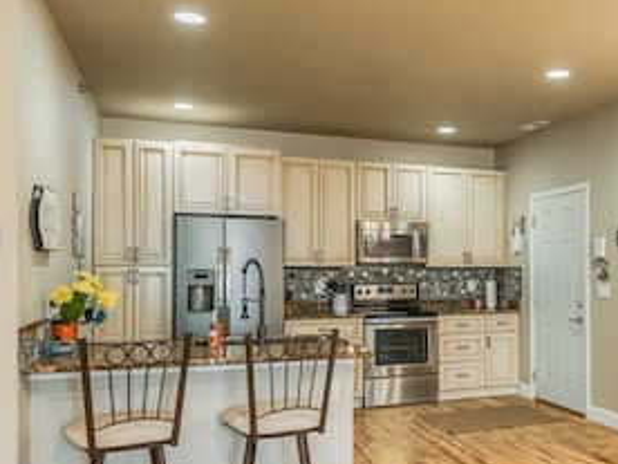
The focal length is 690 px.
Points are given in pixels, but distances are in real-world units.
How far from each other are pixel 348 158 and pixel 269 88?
1.99 metres

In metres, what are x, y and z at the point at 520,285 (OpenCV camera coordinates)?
(2.23, 0.57, 6.93)

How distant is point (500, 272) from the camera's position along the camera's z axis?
7.33 metres

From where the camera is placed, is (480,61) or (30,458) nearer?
(30,458)

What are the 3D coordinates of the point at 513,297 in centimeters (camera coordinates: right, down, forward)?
(221, 70, 709)

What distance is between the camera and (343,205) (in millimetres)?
6779

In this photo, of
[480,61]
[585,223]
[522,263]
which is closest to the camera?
[480,61]

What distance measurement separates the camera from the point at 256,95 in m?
5.65

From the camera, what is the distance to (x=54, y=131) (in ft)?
13.7

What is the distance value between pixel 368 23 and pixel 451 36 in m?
0.51

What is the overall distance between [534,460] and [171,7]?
11.8 feet

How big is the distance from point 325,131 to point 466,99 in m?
1.91

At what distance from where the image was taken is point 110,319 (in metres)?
6.01

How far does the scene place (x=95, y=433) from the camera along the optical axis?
125 inches

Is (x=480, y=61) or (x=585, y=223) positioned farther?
(x=585, y=223)

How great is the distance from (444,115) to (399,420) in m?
2.71

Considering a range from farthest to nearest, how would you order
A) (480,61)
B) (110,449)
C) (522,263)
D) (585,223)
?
(522,263), (585,223), (480,61), (110,449)

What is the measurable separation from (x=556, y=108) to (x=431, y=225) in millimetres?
1899

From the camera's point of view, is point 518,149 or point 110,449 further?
point 518,149

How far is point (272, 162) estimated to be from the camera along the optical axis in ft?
21.0

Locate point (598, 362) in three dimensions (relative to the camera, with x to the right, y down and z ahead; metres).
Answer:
(2.44, 1.10, 5.41)

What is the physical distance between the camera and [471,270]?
24.0ft

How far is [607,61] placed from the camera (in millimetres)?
4208
